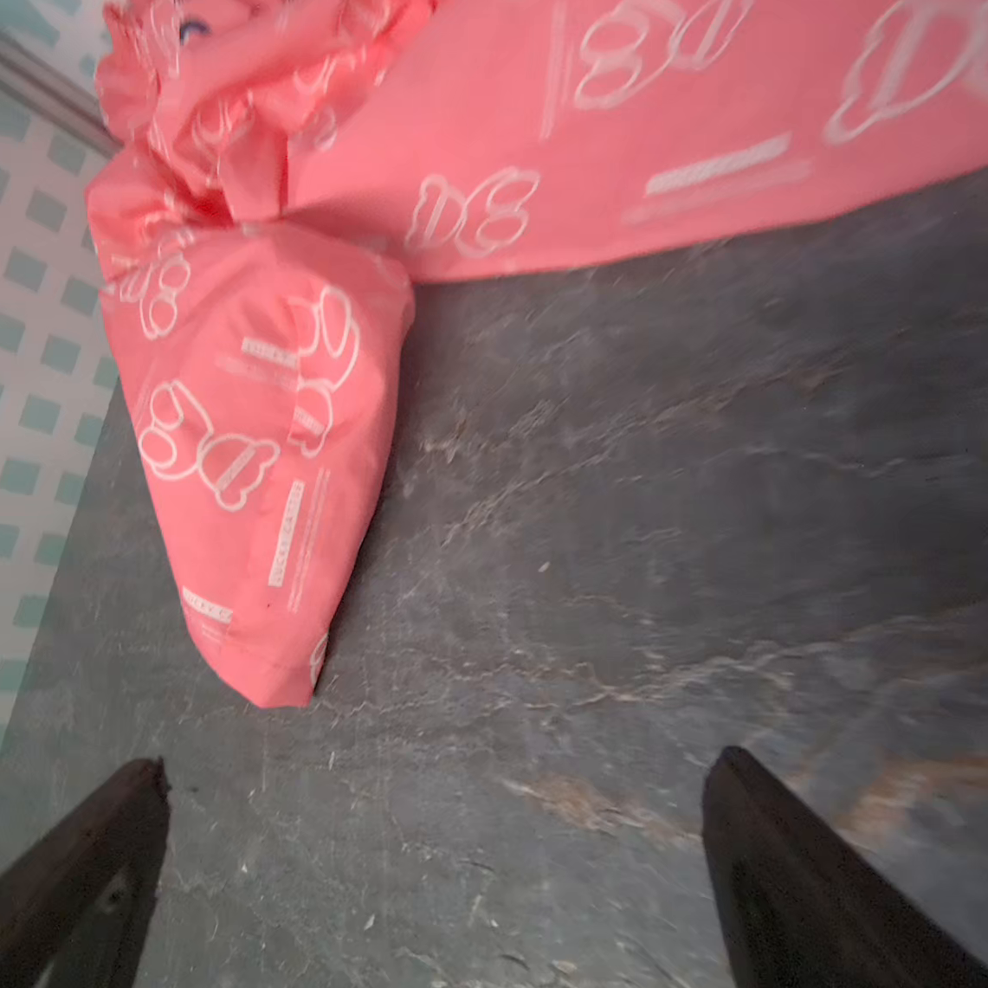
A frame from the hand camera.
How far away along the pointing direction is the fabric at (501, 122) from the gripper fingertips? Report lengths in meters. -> 0.226 m
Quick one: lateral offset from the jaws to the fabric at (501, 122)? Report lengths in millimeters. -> 29 mm right
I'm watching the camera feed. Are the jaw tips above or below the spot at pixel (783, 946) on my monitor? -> above
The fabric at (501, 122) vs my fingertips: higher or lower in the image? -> higher
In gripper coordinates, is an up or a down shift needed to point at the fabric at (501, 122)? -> up
